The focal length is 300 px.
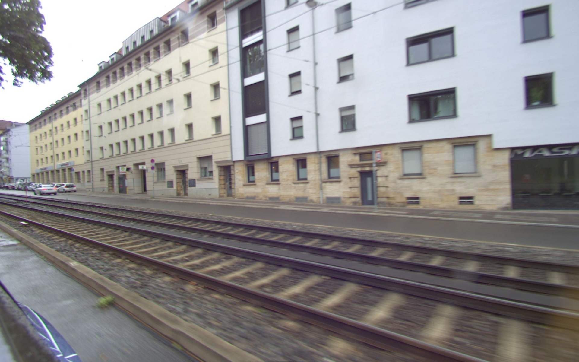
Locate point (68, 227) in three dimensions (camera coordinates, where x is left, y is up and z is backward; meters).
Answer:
(8.72, -1.87, -12.12)

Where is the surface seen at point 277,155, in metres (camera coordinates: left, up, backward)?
(0.53, 1.73, -22.16)

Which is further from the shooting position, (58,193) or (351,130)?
(58,193)

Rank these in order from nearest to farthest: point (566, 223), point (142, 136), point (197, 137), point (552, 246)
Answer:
point (552, 246) < point (566, 223) < point (197, 137) < point (142, 136)

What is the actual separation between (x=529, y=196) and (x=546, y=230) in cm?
897

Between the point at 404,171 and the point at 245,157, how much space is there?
12207mm

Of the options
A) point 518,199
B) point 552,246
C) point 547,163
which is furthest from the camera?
point 547,163

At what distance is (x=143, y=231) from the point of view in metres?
10.6

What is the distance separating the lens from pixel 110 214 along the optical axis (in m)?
18.2

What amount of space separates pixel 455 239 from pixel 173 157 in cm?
2800

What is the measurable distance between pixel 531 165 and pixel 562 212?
7.91 metres

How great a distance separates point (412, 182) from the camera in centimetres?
1672

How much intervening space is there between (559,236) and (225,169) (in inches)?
885

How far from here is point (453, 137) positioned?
1560cm

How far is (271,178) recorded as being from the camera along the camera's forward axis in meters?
23.3

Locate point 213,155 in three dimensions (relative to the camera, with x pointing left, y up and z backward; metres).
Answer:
(6.30, 2.13, -26.73)

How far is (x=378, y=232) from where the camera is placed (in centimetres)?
940

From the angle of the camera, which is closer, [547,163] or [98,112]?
[547,163]

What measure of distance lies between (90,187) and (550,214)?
5091 centimetres

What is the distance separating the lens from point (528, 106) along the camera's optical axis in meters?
14.3

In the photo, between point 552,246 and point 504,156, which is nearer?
point 552,246

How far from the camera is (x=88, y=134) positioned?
44.9 meters

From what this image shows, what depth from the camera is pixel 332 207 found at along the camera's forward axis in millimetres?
18539
